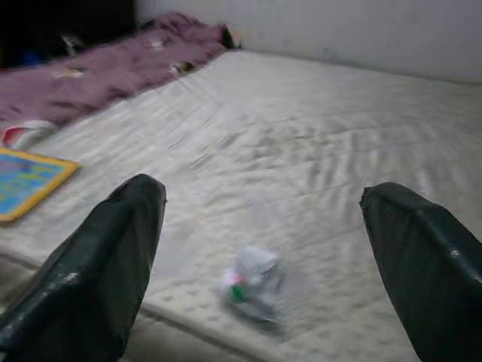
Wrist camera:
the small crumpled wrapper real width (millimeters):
66
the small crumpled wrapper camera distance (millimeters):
349
